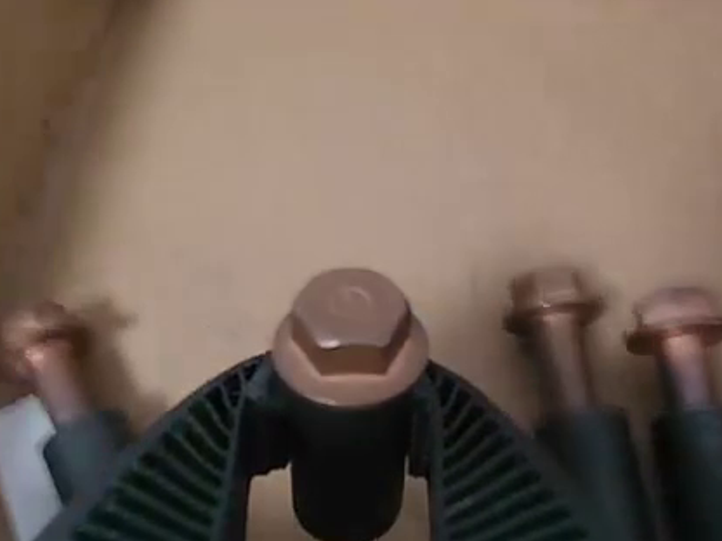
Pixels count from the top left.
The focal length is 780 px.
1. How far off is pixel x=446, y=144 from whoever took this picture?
About 19.5 cm
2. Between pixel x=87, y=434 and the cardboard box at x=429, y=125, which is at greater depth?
The cardboard box at x=429, y=125
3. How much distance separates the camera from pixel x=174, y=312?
About 18.3 cm
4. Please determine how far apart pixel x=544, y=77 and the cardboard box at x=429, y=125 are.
About 3.3 cm
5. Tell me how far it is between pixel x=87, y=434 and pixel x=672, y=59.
About 16.5 cm
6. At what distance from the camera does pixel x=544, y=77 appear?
About 20.1 cm
